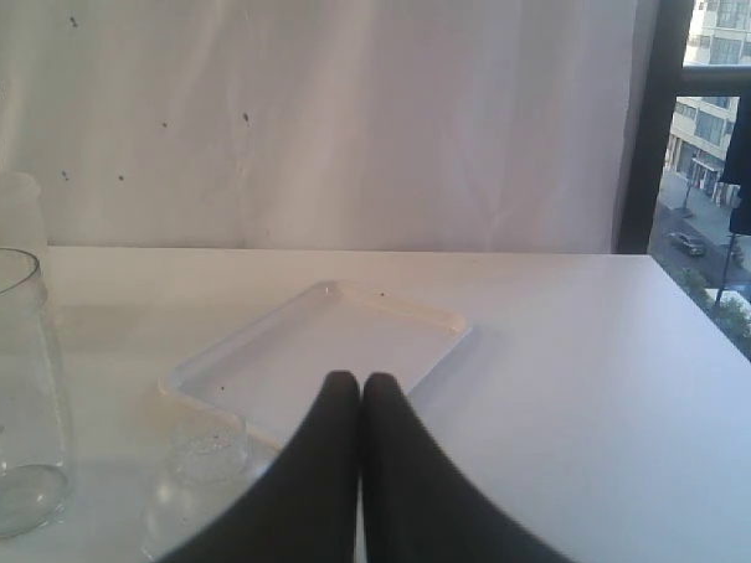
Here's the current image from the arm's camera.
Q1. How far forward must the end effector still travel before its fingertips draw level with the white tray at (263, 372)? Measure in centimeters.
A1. 34.8 cm

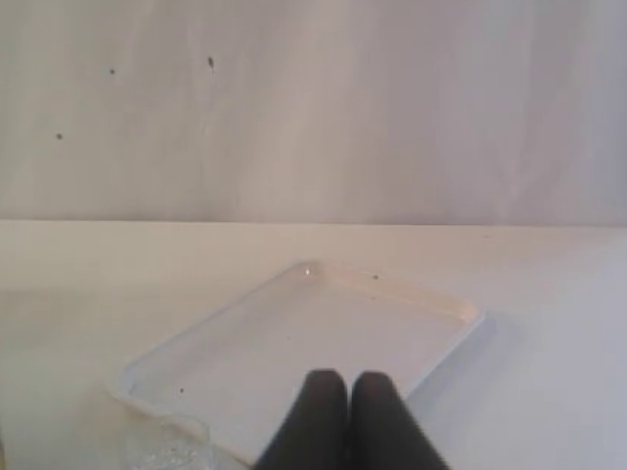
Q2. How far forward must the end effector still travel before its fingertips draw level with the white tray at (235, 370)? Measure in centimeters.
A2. 35.0 cm

